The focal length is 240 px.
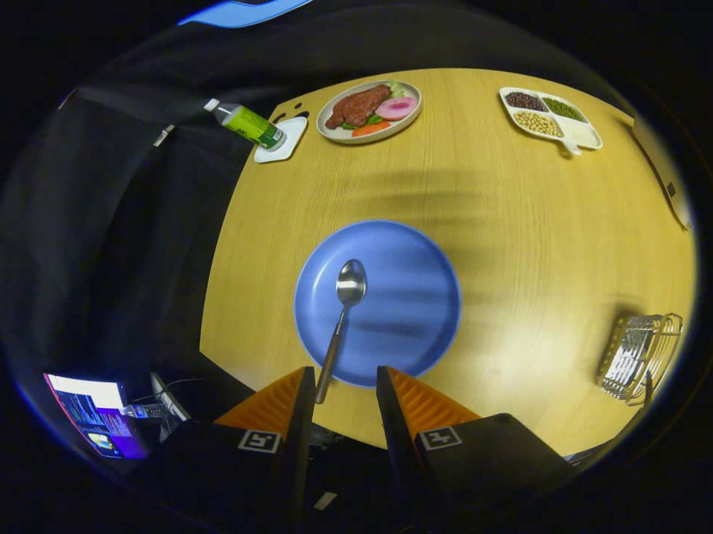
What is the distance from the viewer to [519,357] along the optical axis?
19.9cm

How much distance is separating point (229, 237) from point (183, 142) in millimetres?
597

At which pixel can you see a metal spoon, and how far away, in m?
[349, 285], 0.296 m

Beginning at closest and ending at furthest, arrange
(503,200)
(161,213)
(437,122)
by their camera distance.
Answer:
(503,200) < (437,122) < (161,213)

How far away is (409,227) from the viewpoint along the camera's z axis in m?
0.260

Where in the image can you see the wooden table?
[533, 236]

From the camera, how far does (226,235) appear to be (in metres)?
0.481

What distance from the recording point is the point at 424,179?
29.8 centimetres

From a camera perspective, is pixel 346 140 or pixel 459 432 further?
pixel 346 140

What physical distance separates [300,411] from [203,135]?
3.233 feet

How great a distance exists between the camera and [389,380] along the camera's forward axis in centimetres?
11.8

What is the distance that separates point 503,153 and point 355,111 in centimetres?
26.4

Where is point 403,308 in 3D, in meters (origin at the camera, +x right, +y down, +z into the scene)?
(0.054, 0.053, 0.268)

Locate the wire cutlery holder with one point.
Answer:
[640,355]

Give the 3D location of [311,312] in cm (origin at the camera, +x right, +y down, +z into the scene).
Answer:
(-5.9, 6.9, 31.1)

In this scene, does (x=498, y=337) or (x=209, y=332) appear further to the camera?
(x=209, y=332)

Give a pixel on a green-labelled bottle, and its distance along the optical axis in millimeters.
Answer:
[246, 124], 372 millimeters

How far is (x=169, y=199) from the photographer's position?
638 mm

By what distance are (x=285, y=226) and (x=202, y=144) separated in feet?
2.274

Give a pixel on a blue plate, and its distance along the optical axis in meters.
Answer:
(407, 297), 0.268 meters

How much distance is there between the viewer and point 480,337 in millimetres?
226

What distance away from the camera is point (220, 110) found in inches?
12.55

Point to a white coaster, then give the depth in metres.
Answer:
(282, 141), 0.453 metres
